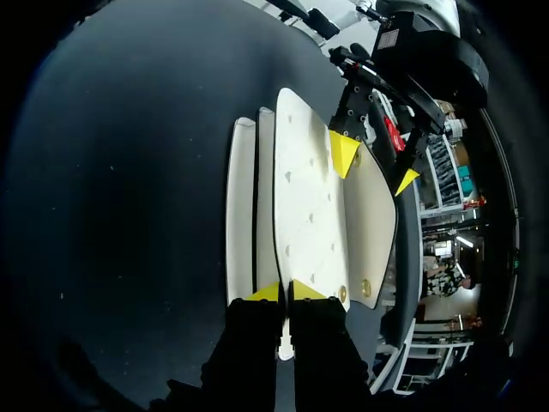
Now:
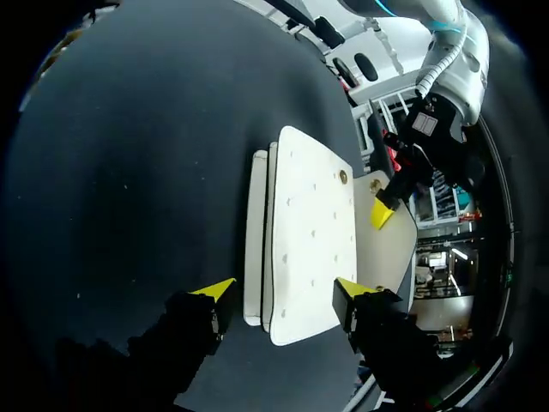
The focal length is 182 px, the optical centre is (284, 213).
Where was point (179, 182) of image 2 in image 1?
[173, 159]
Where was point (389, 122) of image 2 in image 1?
[389, 111]
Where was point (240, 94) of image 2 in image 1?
[238, 74]
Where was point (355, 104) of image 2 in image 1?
hidden
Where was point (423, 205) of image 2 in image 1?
[427, 194]
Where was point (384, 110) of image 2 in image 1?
[383, 100]
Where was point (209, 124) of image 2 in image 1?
[206, 101]
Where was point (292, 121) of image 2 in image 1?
hidden
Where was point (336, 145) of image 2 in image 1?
hidden
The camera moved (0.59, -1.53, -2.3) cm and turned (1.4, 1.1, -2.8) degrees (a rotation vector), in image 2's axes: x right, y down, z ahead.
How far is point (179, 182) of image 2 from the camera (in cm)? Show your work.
Match in image 1: (173, 159)
Lens distortion: too large to triangulate
Depth ≈ 13.9 cm
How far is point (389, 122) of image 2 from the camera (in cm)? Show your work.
Match in image 1: (389, 111)
Lens distortion: too large to triangulate
Depth ≈ 253.5 cm
